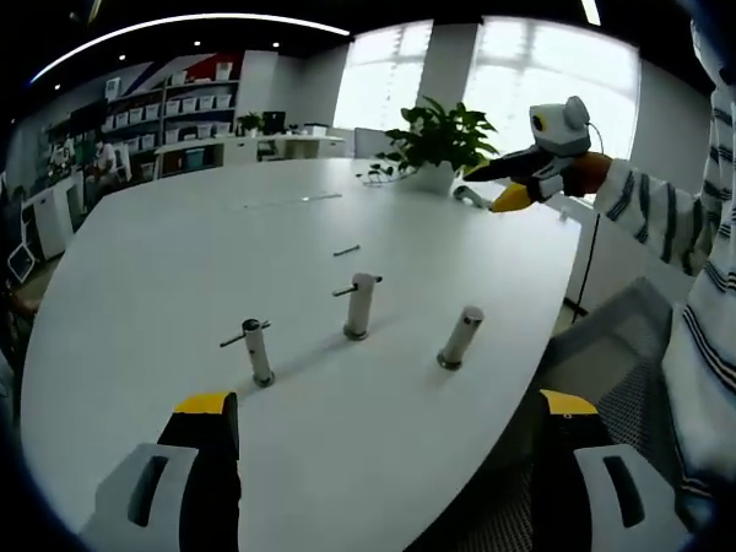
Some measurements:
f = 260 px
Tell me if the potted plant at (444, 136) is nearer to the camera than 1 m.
yes
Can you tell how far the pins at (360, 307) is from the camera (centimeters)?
23.0 cm
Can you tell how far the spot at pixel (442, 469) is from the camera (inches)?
5.8 in
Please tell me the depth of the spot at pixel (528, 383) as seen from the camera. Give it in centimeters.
22.0 cm
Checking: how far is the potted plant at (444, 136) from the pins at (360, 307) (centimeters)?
80.1 cm
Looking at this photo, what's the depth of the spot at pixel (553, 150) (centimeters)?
23.5 cm
